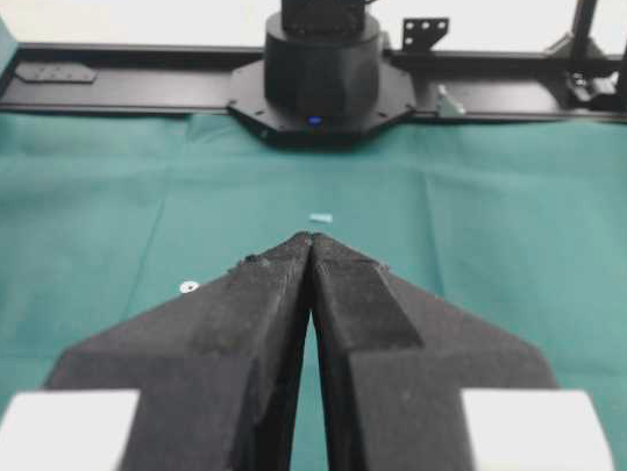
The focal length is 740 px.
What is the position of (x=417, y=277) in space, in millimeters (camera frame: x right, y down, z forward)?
(74, 30, 534)

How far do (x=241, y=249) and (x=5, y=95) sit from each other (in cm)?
34.1

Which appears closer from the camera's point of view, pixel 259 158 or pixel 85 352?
pixel 85 352

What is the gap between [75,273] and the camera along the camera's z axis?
1.723 feet

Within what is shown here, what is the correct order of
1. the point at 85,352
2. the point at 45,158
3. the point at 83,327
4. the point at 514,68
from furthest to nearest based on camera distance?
1. the point at 514,68
2. the point at 45,158
3. the point at 83,327
4. the point at 85,352

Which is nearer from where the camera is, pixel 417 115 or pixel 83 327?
pixel 83 327

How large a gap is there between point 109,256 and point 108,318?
0.217 feet

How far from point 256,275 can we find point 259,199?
52.1cm

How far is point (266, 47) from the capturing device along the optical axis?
27.65 inches

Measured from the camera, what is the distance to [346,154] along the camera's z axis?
0.673 metres

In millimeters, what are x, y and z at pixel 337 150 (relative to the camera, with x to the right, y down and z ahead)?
(22, -78, 678)

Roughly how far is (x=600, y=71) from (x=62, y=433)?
2.904 ft

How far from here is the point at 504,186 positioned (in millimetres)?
642

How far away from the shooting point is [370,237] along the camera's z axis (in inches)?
22.56

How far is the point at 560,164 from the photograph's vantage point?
2.204ft

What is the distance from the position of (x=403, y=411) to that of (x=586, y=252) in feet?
1.820

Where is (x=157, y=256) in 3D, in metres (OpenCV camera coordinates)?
(-0.115, 0.015, 0.545)

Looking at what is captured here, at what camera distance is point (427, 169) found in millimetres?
657

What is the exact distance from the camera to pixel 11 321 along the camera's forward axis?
0.482 m

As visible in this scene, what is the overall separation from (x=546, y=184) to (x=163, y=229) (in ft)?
1.082

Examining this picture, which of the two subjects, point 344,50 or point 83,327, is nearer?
point 83,327

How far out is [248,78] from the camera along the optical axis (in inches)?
29.92

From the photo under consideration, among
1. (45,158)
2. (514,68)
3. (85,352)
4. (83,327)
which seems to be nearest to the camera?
(85,352)
